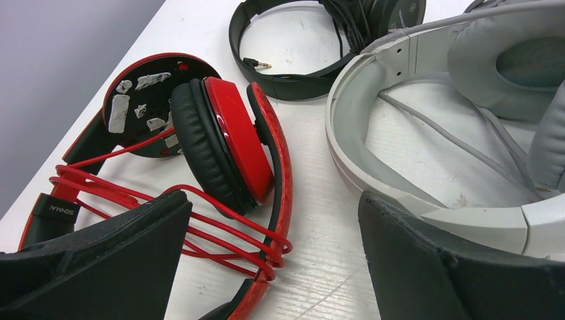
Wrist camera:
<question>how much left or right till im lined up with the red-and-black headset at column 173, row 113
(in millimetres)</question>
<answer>I'd say 56 millimetres to the left.</answer>
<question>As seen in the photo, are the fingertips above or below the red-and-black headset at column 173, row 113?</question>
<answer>The fingertips appear below the red-and-black headset at column 173, row 113 in the photo.</answer>
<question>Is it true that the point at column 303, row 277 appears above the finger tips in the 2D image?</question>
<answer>No.</answer>
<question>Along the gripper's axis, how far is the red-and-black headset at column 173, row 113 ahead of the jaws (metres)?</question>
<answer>Around 0.042 metres to go.</answer>
